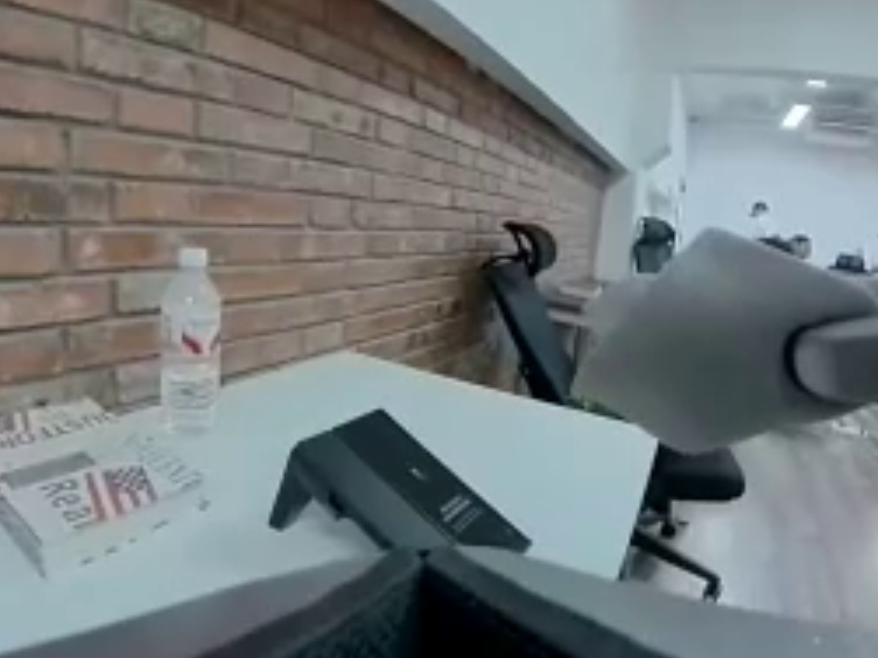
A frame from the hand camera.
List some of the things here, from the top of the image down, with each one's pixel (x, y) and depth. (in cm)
1. black office chair: [652, 250], 309.8 cm
2. clear plastic bottle: [190, 302], 58.2 cm
3. black office chair: [547, 372], 136.2 cm
4. black box: [369, 470], 43.0 cm

